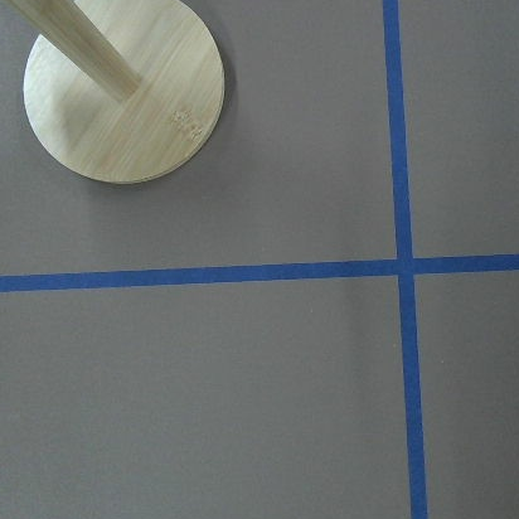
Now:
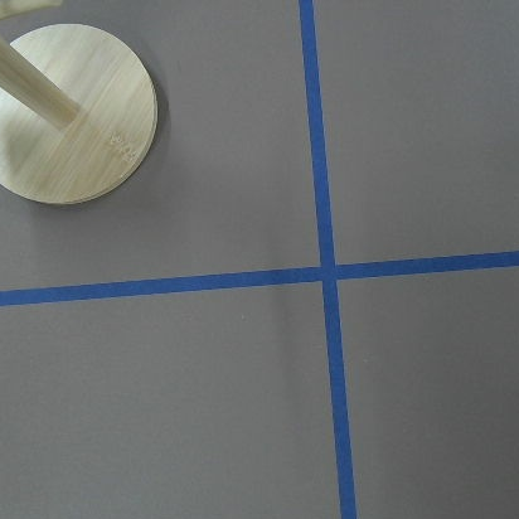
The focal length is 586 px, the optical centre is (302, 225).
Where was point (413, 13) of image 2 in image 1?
out of view
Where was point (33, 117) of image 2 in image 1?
[92, 88]
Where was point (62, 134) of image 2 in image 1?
[122, 107]
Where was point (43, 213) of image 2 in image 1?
[100, 192]
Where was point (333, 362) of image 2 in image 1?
[407, 361]
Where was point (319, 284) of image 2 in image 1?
[394, 278]
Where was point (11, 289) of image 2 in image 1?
[67, 272]
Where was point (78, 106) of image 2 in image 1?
[140, 77]
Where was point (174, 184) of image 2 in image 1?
[241, 165]
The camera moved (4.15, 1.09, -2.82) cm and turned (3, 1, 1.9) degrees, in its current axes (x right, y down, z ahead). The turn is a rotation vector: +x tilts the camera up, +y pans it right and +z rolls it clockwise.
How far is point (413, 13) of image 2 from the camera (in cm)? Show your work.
In image 1: out of view, so can't triangulate
Depth ≈ 41.9 cm
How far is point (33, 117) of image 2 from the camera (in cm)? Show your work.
In image 1: (92, 88)
Lens distortion: small
With the camera's turn undone = (92, 88) rotated by (-3, -1, -1.9) degrees = (79, 126)
Disparity in x = 79 - 33 = 46 px
Pixels from centre = 79 - 302 = -223 px
Depth = (focal length * move right - pixels from centre * move ahead) / disparity = (586 * 4.15 - (-223) * (-2.82)) / 46 = (2431.9 - 628.86) / 46 = 1803.04 / 46 = 39.2 cm
